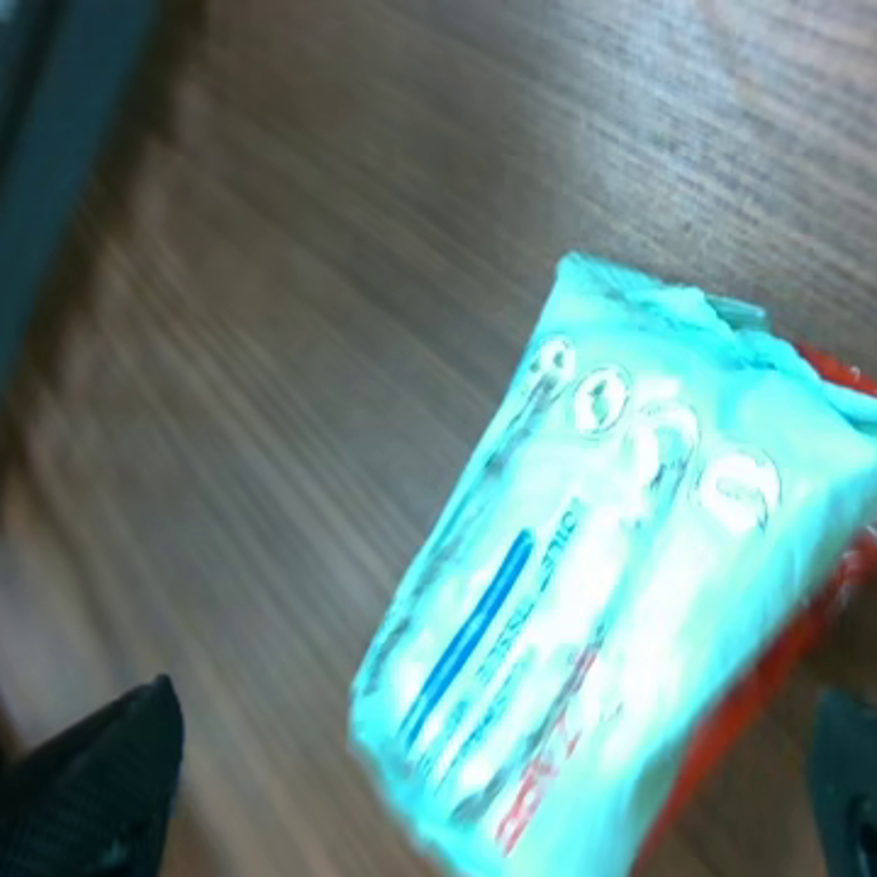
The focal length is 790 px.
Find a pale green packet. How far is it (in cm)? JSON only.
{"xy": [678, 478], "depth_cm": 12.0}
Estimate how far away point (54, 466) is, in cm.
29.4
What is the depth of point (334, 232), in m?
0.21
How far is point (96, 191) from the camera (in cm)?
27.6
